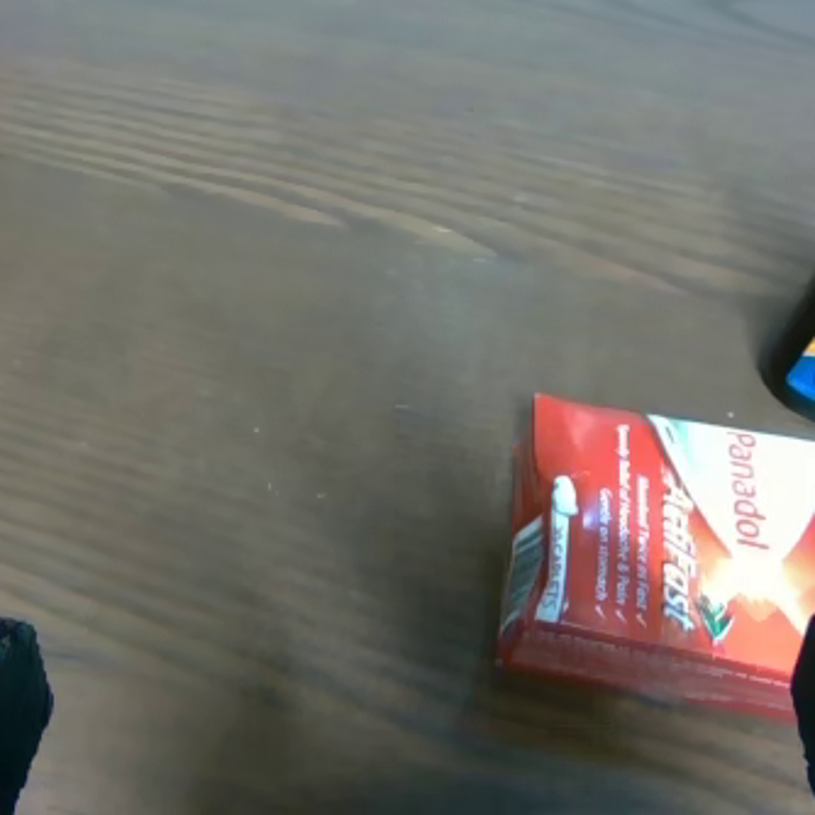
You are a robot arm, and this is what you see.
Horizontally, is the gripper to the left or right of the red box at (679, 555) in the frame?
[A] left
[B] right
A
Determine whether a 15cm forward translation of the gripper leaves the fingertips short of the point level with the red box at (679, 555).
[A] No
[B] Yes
A
